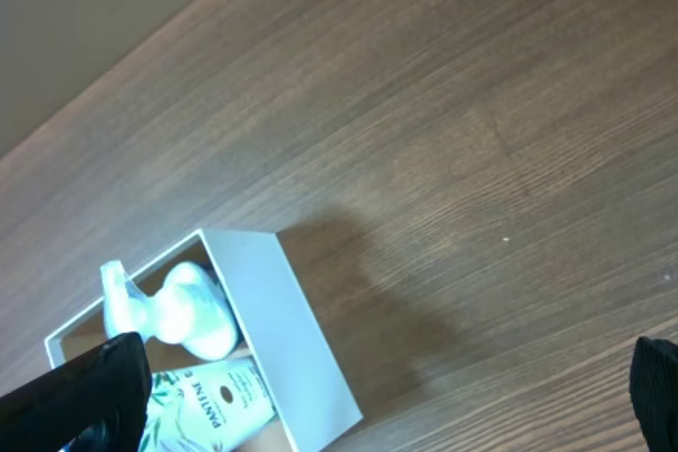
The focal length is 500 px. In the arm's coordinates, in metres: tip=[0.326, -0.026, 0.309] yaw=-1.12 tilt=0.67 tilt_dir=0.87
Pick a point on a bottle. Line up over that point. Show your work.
Bottle: pixel (181, 316)
Where the gripper would land: (529, 285)
Gap right in the picture ~ -0.229 m
Gap up in the picture ~ -0.021 m
Picture right, in the arm's axes = (cos(yaw), sin(yaw)) = (cos(-1.12), sin(-1.12)) = (0.436, -0.900)
Picture up, in the arm's axes = (-sin(yaw), cos(yaw)) = (0.900, 0.436)
Move = gap right * picture right + gap up * picture up = -0.229 * (0.436, -0.900) + (-0.021) * (0.900, 0.436) = (-0.119, 0.197) m
New position = tip + move = (0.326, -0.026) + (-0.119, 0.197) = (0.207, 0.171) m
Distance to move = sqrt((-0.119)**2 + 0.197**2) = 0.230 m
Lined up to begin with (within 0.02 m)? 0.230 >= 0.02, so no
